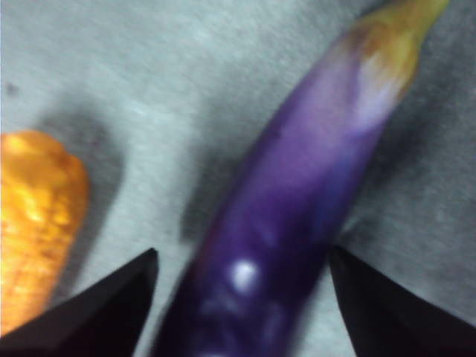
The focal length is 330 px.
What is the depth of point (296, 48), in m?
0.119
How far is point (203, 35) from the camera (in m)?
0.126
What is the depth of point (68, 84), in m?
0.141
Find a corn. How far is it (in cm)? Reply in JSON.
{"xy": [33, 223], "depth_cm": 12.0}
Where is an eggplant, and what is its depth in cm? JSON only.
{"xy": [297, 208], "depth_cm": 9.0}
